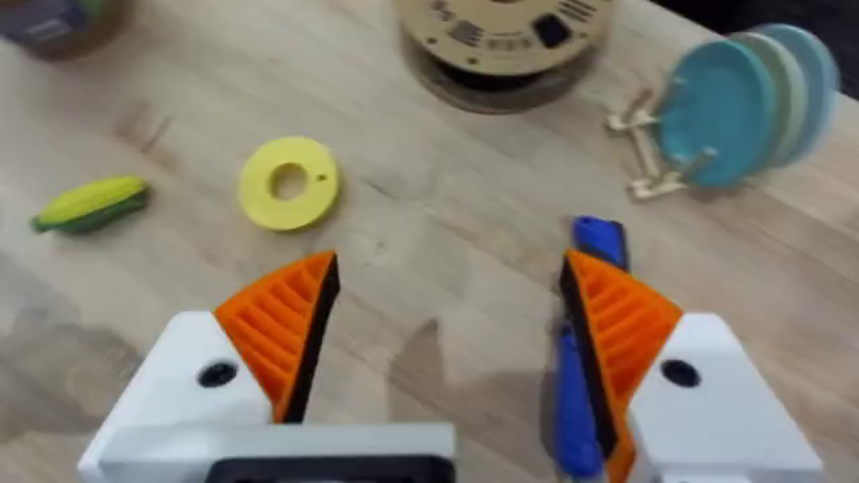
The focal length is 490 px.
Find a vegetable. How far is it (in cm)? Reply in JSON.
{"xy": [93, 205], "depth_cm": 42.3}
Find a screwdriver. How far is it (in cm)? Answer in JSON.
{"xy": [597, 244], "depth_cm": 40.0}
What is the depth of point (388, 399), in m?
0.41
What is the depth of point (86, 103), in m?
0.48
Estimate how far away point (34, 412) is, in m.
0.41
